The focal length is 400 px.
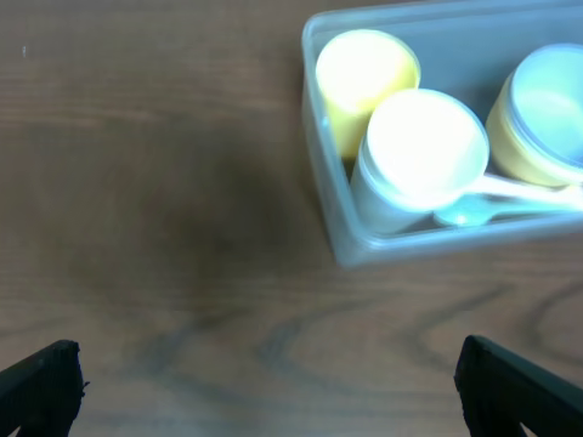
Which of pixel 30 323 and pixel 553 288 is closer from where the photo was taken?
pixel 30 323

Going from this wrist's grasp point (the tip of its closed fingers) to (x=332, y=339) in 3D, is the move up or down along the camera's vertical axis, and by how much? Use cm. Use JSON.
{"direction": "down", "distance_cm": 6.1}

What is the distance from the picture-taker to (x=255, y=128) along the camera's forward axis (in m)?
0.373

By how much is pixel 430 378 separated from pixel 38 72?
0.452 meters

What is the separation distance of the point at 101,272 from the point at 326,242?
0.188 meters

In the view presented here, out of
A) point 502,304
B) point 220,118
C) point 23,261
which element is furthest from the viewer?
point 220,118

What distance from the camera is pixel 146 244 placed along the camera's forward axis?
1.058ft

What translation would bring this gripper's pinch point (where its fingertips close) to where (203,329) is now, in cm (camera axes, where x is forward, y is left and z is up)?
(20.9, 6.1, -5.3)

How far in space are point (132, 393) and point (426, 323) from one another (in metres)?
0.233

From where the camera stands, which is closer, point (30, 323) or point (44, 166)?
point (30, 323)

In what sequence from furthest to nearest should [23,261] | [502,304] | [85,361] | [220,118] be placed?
[220,118] → [502,304] → [23,261] → [85,361]

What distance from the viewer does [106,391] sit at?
28.0cm

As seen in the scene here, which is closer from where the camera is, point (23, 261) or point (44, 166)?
point (23, 261)

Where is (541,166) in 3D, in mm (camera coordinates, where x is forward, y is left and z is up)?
(327, -198, 41)

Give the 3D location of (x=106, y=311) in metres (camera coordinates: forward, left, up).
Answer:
(0.300, 0.146, -0.073)

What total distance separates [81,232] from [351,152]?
0.236m

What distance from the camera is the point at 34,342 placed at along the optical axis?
286 mm

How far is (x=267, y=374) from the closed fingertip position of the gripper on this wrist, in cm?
21.9

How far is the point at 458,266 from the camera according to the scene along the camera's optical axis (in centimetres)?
34.4

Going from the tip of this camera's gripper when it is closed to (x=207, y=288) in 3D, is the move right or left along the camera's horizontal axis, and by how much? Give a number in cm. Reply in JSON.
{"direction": "left", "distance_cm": 6.0}

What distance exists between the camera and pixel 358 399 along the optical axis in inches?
11.72

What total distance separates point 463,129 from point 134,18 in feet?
1.150

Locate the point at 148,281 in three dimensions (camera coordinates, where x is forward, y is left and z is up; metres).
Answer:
(0.312, 0.116, -0.051)

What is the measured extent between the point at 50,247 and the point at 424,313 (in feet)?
1.026

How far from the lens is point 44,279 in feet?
0.995

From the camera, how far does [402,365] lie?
31.0 centimetres

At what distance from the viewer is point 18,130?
0.348 metres
